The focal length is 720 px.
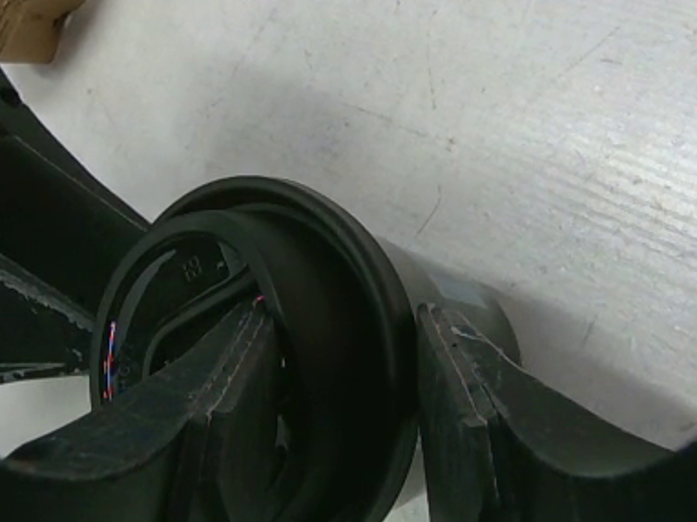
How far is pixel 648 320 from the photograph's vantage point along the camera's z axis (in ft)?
0.66

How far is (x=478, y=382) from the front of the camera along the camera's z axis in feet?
0.33

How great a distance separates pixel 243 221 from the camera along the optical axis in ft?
0.49

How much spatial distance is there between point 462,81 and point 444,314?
13.6cm

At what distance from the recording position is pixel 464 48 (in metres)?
0.25

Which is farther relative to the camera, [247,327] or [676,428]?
[676,428]

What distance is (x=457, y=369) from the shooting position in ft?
0.35

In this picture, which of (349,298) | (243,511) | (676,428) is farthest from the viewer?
(676,428)

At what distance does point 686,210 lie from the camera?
199 mm

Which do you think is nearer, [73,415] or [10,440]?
[73,415]

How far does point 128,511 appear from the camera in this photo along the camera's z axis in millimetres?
56

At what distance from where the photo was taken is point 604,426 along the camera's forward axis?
3.37 inches

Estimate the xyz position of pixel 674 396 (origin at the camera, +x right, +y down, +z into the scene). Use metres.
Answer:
(0.088, 0.037, 0.196)

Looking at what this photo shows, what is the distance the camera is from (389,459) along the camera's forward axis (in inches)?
5.66

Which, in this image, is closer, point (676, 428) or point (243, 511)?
point (243, 511)

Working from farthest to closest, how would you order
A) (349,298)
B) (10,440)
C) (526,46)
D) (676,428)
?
(10,440) > (526,46) > (676,428) > (349,298)

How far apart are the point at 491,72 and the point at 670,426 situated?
0.409ft

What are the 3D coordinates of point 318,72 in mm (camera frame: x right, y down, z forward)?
(-12, -79, 294)

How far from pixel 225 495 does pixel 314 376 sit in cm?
4.4

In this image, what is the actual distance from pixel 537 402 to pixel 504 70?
172 mm

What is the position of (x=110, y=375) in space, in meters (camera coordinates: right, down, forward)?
(-0.056, 0.027, 0.172)

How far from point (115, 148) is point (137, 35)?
6.3 centimetres

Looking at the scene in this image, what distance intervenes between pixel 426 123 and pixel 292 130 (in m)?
0.07
